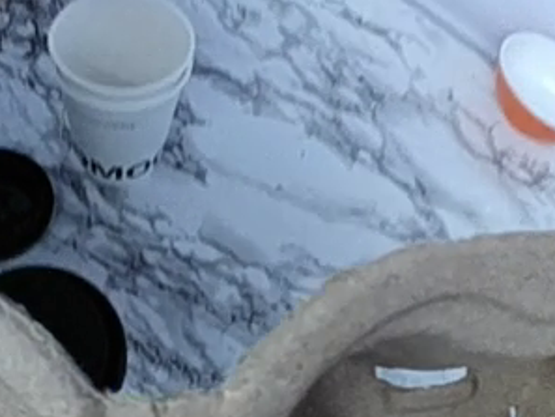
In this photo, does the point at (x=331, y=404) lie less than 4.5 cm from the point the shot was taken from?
no
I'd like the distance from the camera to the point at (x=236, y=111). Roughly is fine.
Roughly 52 cm.
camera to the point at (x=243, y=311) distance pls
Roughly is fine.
That's 44 cm.
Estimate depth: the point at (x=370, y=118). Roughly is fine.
It's 55 cm away.
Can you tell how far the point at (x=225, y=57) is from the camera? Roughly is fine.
Roughly 55 cm.
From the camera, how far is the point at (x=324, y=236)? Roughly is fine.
About 48 cm from the camera.
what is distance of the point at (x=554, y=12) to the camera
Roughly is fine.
58 cm, roughly.
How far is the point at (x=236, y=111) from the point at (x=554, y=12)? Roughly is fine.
Close to 34 cm.
